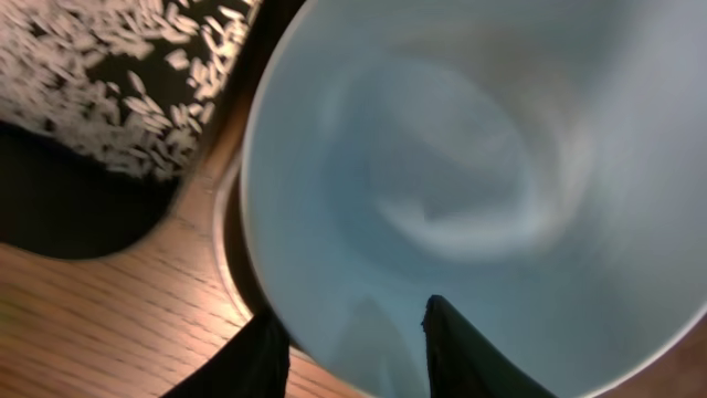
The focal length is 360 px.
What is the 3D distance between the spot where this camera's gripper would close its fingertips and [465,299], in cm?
5.0

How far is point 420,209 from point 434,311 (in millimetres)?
48

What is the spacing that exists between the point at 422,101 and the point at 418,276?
2.38 inches

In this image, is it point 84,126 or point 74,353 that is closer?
point 84,126

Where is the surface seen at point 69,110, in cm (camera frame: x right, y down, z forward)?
(-8.8, -2.7, 11.1)

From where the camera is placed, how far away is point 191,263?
130 millimetres

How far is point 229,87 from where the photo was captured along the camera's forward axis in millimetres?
114

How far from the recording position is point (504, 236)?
0.423ft

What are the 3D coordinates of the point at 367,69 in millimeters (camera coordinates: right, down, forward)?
(5, -40, 111)

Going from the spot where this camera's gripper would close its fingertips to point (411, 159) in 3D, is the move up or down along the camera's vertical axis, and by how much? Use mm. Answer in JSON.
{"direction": "up", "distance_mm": 48}

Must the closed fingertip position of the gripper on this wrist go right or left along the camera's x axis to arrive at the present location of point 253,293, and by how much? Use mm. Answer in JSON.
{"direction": "left", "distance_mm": 34}

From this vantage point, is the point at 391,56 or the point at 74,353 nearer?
the point at 391,56

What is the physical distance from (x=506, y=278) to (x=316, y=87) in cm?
9.0

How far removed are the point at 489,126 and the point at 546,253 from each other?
4.8cm

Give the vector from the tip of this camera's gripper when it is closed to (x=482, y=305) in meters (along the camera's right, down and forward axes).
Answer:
(0.045, 0.002, 0.026)

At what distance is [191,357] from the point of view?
0.139 metres

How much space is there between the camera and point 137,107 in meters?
0.113

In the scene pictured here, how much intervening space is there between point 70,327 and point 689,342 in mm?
250

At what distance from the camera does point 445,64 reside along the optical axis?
115 mm

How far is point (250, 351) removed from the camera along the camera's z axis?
66 mm

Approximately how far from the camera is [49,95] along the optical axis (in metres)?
0.110

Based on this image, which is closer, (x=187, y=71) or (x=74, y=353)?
(x=187, y=71)

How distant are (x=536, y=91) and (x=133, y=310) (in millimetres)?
163

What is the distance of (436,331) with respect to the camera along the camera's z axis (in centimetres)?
7.8

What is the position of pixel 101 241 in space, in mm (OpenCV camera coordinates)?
(-65, 11, 92)
